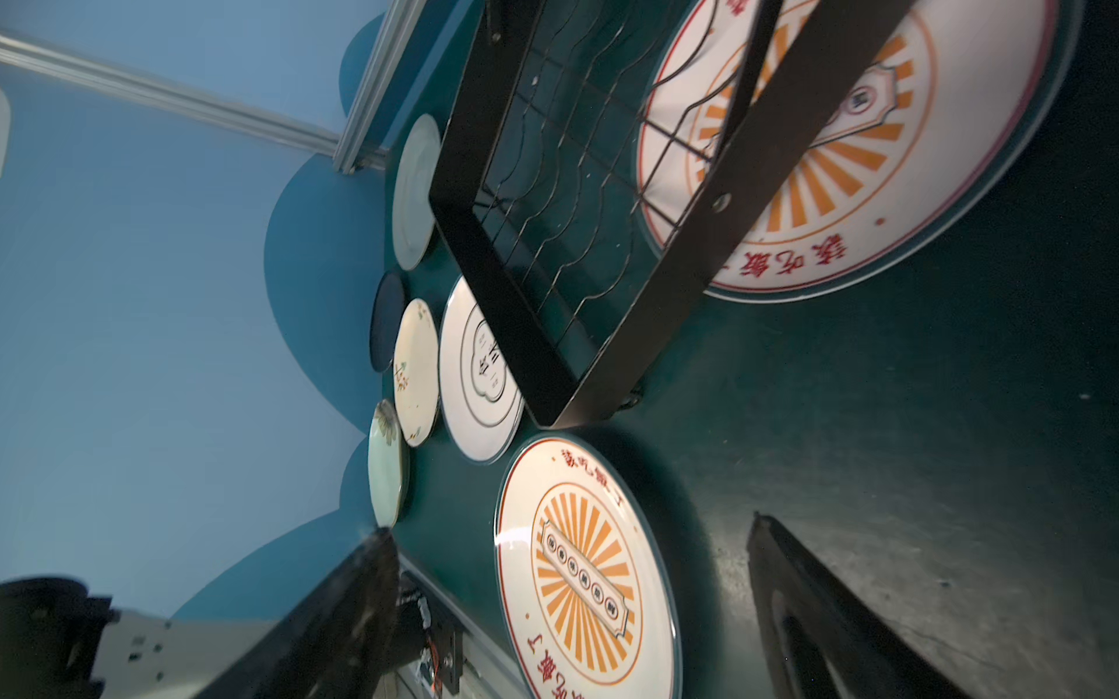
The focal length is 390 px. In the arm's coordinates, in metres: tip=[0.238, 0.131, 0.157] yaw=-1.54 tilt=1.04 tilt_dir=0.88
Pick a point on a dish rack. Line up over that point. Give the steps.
Dish rack: pixel (588, 299)
Spot straight below the gripper: (805, 461)
Gap right in the image ~ -0.145 m
Gap up in the image ~ 0.095 m
Image right, in the arm's axes = (cos(yaw), sin(yaw)) = (cos(-1.54), sin(-1.54)) = (0.031, -1.000)
Image up, in the arm's axes = (-sin(yaw), cos(yaw)) = (1.000, 0.031)
Move = gap right * image right + gap up * image up = -0.145 * (0.031, -1.000) + 0.095 * (1.000, 0.031) = (0.091, 0.148) m
New position = tip + move = (0.238, 0.131) + (0.091, 0.148) = (0.329, 0.279) m
Distance to move = sqrt(0.091**2 + 0.148**2) = 0.174 m
Lined up before moving (within 0.02 m)? 0.174 >= 0.02, so no
